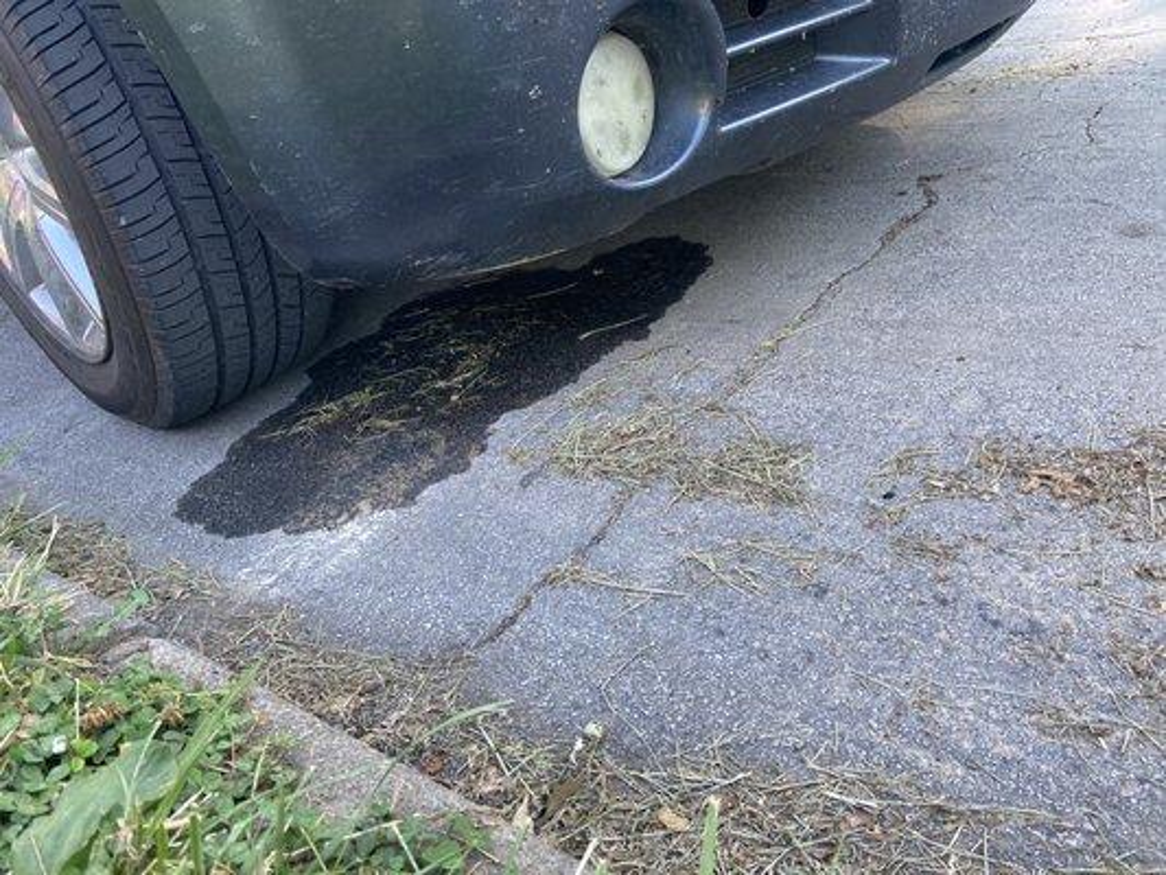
Please compare the oil puddle and the round fog light lens and say which is nearer to the camera.
Answer:
the round fog light lens
How long is the round fog light lens, as best you can tell?
Answer:
0.11 metres
